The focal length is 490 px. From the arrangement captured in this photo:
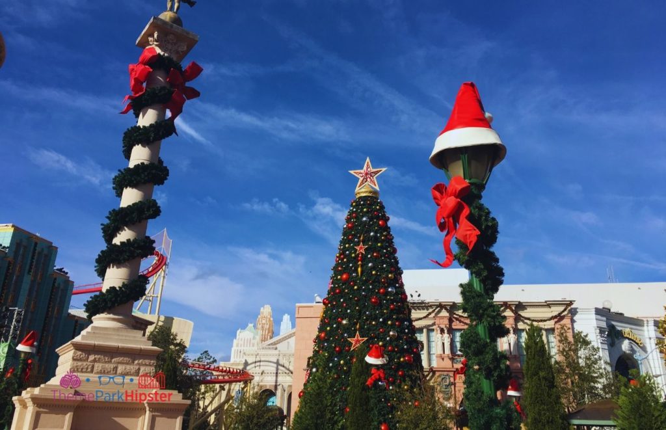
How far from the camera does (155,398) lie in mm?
14336

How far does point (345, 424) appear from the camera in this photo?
20.0 m

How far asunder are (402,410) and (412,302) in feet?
52.0

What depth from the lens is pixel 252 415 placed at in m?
27.5

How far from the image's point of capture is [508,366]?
11086 mm

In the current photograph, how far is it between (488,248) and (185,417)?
23356 mm

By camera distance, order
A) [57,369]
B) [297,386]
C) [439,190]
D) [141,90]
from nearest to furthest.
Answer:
[439,190]
[57,369]
[141,90]
[297,386]

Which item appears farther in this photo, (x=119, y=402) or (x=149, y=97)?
(x=149, y=97)

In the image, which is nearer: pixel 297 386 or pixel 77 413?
pixel 77 413

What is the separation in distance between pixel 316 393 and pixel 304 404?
0.93 metres

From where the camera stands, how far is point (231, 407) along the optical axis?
28.7 metres

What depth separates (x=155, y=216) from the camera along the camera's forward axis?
17.3 m

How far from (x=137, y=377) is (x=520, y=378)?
83.4ft

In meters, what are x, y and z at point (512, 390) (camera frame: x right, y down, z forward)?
(4.38, 4.28, 11.98)

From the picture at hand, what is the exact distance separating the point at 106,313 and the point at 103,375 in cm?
209

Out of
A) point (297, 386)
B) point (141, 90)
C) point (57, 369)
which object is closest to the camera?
point (57, 369)

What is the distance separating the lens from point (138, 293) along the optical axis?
53.6 ft

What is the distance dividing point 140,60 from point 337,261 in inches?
497

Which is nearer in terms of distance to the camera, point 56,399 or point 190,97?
point 56,399

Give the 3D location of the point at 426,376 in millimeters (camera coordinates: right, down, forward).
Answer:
(4584, 7922, 24125)

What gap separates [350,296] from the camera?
76.2 ft

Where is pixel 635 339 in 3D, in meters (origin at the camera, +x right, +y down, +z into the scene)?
(21.65, 8.88, 35.12)

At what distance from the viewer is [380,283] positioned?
74.9 feet
